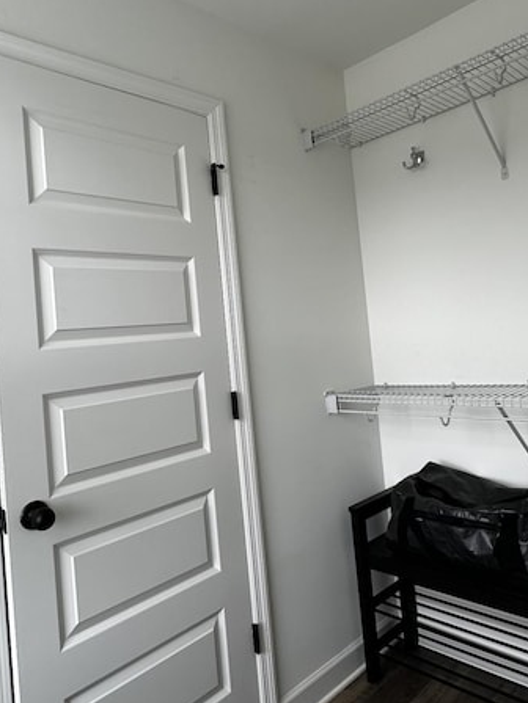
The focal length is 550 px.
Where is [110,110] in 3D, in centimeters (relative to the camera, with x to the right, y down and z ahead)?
(-46, -74, 162)

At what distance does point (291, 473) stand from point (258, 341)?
515 mm

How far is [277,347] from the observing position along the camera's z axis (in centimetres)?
207

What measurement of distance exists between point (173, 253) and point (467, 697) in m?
1.93

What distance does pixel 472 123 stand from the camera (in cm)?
203

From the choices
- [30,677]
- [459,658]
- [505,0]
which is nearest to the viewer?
[30,677]

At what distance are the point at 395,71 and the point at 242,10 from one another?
723 millimetres

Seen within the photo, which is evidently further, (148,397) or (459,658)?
(459,658)

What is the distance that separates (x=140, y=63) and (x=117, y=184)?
443 millimetres

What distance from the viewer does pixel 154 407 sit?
1.69 meters

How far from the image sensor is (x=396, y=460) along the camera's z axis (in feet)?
7.97

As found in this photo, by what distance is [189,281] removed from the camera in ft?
5.92

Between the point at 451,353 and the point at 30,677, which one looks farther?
the point at 451,353

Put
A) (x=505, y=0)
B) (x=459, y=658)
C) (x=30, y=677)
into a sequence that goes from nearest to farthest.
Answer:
(x=30, y=677) → (x=505, y=0) → (x=459, y=658)

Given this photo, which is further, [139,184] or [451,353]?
[451,353]

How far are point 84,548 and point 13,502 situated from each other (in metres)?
0.24

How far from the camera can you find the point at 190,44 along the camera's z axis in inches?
73.1

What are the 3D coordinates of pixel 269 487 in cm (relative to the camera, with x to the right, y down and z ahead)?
(2, 48, 202)

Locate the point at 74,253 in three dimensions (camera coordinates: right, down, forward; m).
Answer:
(-0.53, -0.28, 1.53)

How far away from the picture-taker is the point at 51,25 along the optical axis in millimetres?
1521

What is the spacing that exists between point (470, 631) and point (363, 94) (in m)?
2.30

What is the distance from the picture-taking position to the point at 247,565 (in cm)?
193

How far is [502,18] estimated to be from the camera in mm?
1899
